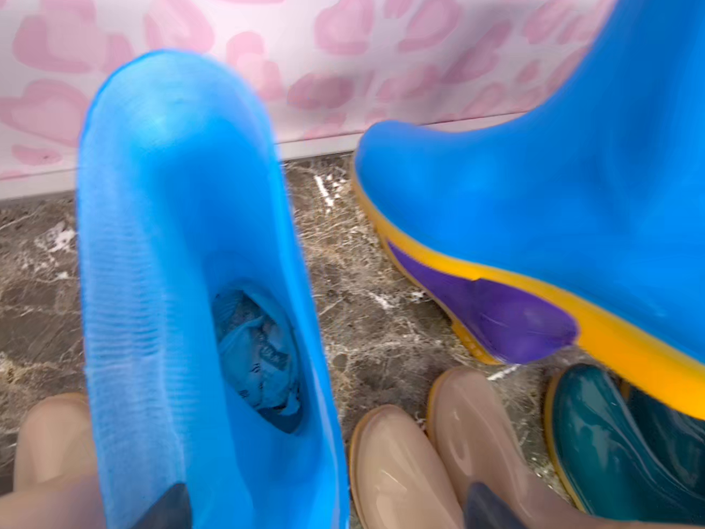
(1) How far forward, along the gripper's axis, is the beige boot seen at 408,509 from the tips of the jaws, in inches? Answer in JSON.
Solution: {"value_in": 5.2}
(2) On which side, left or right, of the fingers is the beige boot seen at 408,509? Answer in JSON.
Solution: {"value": "right"}
